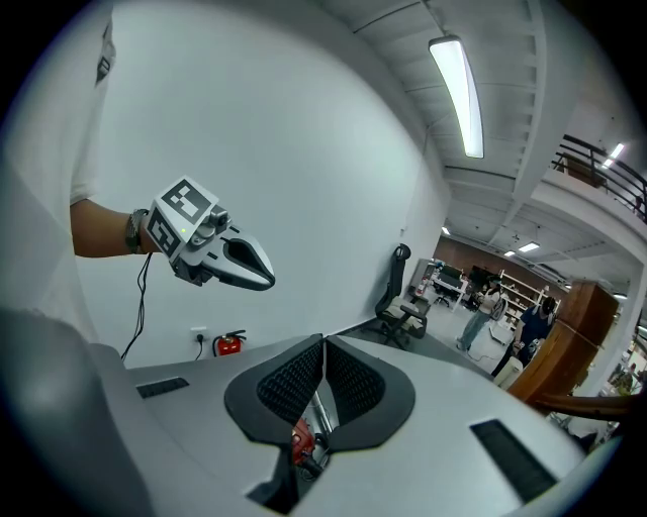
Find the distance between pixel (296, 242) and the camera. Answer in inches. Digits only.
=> 34.1
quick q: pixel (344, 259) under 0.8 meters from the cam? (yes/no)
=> No.
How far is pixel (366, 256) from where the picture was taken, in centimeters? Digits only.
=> 132.9
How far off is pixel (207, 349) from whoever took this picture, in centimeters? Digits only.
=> 71.4
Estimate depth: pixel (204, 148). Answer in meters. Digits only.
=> 0.436
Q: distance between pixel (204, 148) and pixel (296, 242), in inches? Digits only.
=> 25.1
